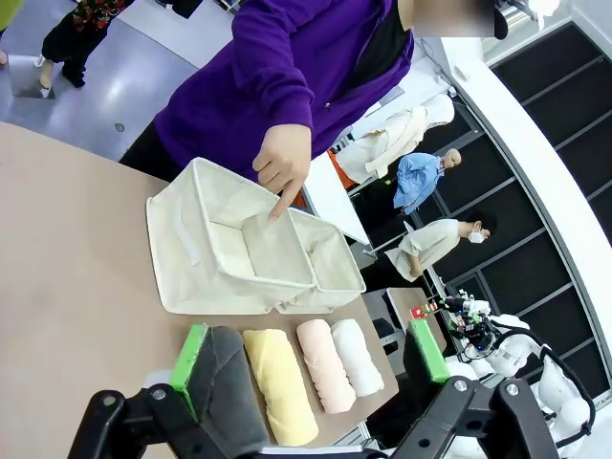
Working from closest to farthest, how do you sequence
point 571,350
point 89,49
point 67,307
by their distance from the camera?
point 67,307, point 89,49, point 571,350

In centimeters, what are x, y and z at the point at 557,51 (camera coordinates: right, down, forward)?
(317.7, -232.1, 308.4)

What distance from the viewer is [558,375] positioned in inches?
30.90

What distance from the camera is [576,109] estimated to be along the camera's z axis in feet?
9.727

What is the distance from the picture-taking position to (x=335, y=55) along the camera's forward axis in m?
0.638

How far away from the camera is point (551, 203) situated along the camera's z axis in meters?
3.129

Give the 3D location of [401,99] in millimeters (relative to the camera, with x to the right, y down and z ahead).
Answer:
(1361, -1917, 4540)

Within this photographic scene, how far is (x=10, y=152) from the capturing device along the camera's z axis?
360mm

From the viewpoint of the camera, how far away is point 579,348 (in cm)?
281.1

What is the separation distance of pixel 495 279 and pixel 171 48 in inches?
163.24

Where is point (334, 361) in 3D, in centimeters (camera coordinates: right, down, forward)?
(6.4, 27.7, 72.4)

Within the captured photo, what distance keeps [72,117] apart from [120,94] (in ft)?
1.670

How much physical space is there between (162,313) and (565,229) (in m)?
3.938

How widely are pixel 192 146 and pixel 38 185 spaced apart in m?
0.380

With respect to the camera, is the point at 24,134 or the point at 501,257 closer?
the point at 24,134

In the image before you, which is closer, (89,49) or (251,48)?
(251,48)

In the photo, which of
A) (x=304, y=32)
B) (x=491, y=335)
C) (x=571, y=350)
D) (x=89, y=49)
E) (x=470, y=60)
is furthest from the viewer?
(x=470, y=60)

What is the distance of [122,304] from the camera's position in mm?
439

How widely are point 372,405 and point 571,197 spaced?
139.84 inches

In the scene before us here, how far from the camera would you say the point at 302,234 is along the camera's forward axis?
0.959 m

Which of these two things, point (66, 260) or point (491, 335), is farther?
point (491, 335)

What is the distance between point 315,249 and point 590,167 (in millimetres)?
3705

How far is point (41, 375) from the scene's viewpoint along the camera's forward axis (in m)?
0.285
